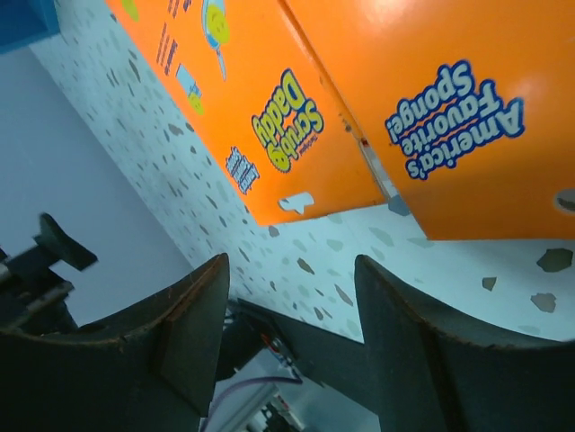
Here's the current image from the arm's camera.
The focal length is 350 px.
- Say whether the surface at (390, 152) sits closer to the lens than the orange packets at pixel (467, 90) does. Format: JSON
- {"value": false}
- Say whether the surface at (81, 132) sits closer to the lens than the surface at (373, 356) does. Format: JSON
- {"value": false}
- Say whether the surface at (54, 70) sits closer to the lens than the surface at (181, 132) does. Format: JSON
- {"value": false}
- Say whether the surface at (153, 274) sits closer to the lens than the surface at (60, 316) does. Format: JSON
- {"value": false}
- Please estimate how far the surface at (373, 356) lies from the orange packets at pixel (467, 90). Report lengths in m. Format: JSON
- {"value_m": 0.086}
